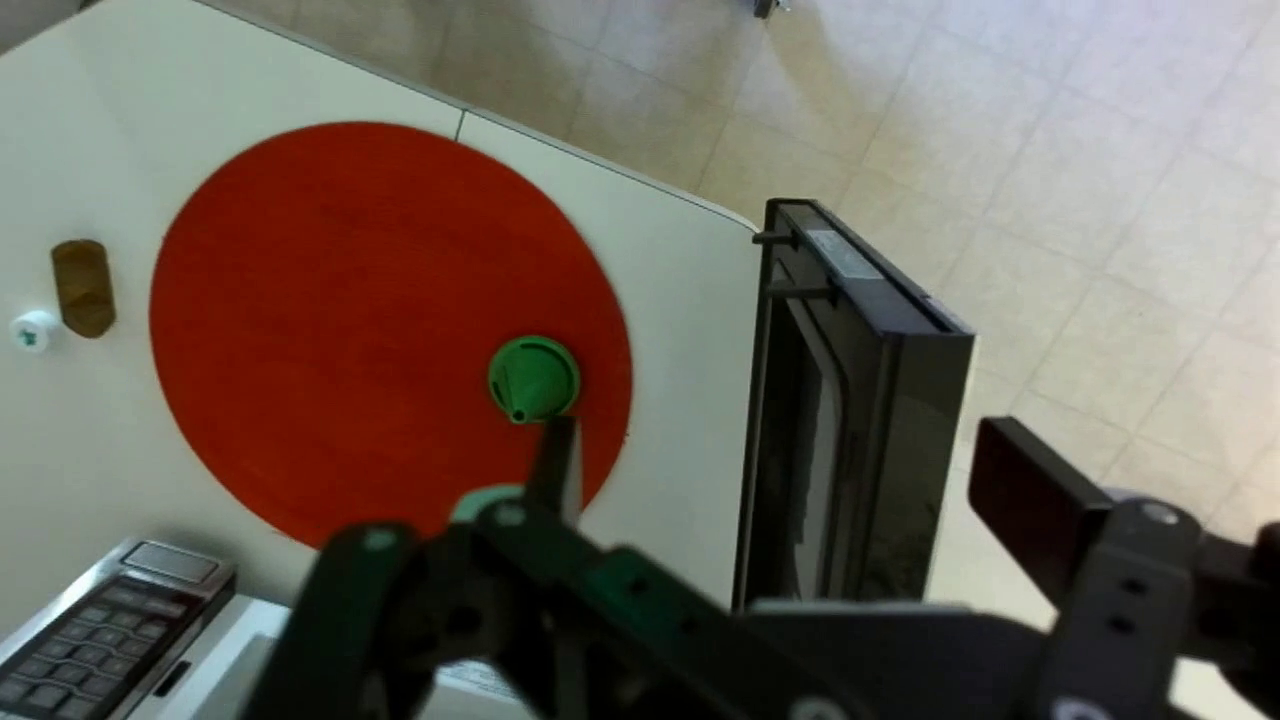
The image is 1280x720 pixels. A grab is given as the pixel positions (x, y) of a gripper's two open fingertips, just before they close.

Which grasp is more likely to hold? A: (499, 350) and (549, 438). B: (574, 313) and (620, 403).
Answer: A

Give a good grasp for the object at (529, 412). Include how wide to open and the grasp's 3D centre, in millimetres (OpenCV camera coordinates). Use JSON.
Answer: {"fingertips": [[474, 393], [576, 411]], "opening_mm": 75, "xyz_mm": [-85, 29, 528]}

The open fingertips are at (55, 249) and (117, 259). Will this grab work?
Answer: Yes

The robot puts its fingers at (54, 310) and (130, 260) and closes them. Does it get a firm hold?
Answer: Yes

